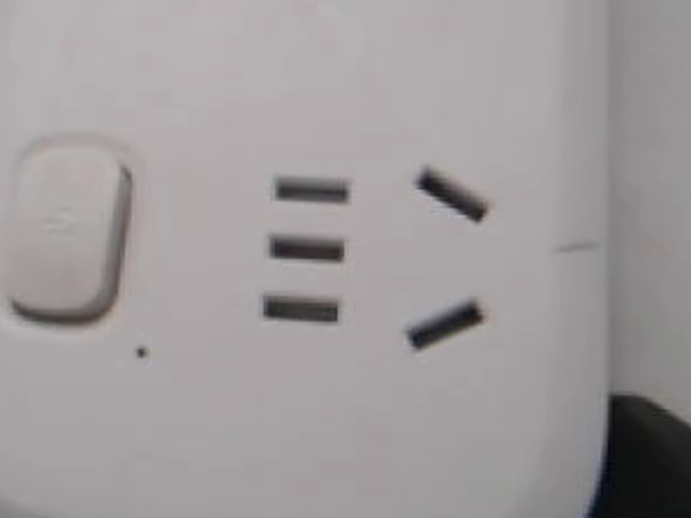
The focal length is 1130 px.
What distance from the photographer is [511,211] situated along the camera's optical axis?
4.55 inches

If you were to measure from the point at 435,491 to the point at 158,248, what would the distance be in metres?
0.036

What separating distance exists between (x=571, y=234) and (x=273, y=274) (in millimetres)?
30

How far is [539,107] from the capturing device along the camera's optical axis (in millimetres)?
119

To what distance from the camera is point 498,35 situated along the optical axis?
122 millimetres

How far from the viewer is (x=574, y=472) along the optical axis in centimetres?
10.8

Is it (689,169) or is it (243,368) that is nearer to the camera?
(243,368)

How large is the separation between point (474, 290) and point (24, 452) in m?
0.047

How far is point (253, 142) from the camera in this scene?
0.118 m

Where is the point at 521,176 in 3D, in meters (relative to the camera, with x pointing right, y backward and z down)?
(0.018, -0.117, -0.008)

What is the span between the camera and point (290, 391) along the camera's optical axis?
11.0 cm

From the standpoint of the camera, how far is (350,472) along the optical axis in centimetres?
10.8

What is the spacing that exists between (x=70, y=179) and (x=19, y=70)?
15mm

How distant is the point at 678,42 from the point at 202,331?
8.1cm

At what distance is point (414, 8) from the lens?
0.404 feet

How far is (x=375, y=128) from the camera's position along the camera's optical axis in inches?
4.67

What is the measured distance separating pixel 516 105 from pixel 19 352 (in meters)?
0.057

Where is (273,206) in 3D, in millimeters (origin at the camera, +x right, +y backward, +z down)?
(-7, -116, -5)

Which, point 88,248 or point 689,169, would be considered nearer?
point 88,248

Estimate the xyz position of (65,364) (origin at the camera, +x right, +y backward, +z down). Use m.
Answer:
(-0.028, -0.111, 0.010)
